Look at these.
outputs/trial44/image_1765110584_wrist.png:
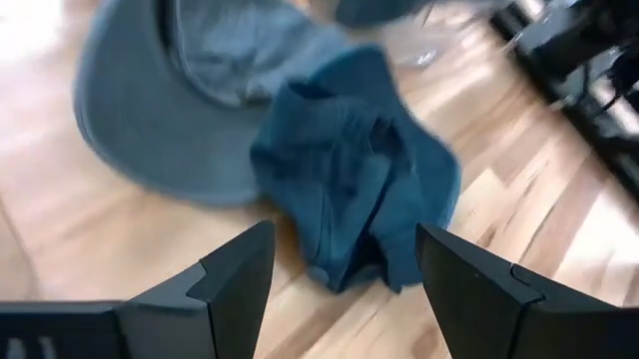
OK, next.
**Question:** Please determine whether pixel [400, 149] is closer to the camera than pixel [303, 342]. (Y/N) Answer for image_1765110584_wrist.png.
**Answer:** N.

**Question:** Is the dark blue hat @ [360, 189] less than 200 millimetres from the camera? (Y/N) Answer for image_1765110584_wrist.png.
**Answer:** N.

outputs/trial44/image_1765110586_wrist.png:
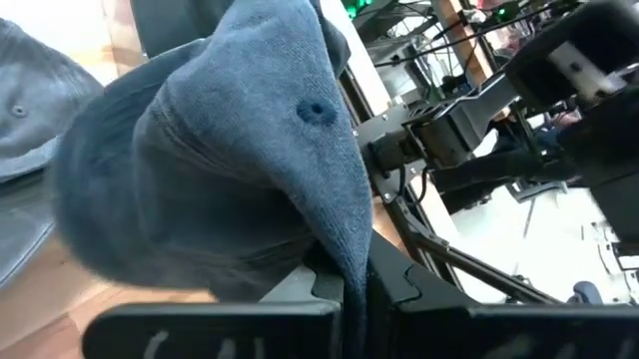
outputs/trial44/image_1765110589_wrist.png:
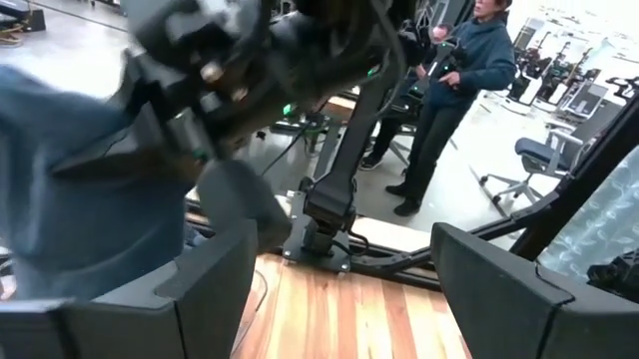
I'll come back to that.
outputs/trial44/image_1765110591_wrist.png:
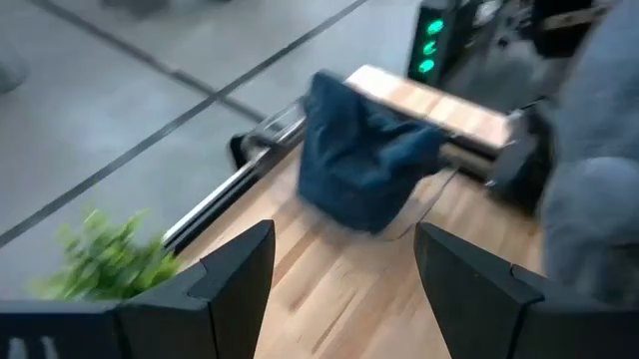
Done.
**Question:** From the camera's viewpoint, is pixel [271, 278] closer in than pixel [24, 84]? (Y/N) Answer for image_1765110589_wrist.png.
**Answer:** N.

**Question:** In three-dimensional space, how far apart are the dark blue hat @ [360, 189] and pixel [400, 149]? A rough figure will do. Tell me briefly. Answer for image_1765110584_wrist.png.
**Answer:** That's roughly 64 millimetres.

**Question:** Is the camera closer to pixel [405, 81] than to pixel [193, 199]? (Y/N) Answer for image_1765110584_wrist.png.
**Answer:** N.

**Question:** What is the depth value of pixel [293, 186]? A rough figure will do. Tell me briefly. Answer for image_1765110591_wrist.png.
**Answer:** Close to 532 millimetres.

